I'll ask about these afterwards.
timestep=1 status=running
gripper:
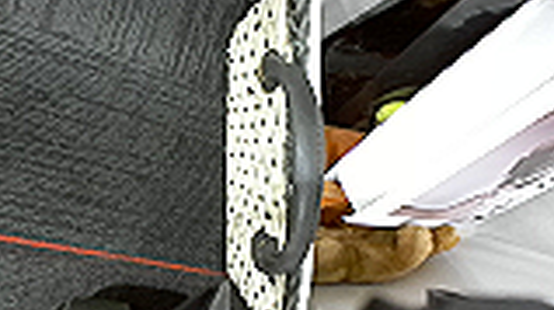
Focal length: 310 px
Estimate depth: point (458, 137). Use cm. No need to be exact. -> 20
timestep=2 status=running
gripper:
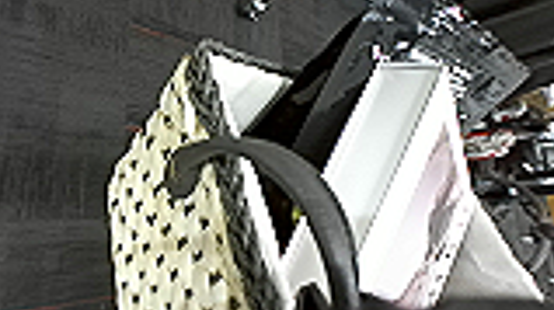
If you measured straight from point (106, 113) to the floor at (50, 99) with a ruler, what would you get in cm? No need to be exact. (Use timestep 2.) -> 13
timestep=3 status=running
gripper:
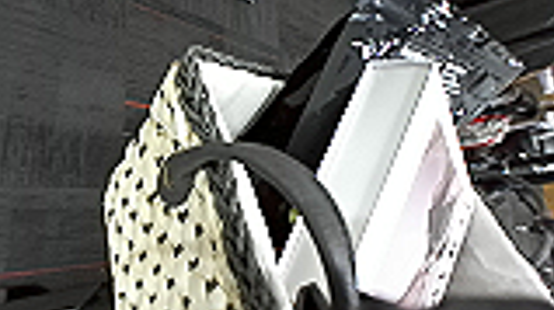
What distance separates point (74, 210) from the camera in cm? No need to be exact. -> 75
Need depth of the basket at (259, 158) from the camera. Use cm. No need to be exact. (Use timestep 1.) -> 25
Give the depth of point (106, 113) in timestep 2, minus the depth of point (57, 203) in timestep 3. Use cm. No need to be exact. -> 12
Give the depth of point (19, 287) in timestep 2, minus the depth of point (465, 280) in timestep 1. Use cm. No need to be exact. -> 32
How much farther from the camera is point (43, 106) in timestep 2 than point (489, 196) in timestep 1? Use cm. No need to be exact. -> 44
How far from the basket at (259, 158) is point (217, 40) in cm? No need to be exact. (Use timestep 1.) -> 16
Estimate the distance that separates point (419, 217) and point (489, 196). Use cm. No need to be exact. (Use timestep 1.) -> 8
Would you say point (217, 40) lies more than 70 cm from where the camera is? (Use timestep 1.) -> no
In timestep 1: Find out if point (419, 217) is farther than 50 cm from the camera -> no
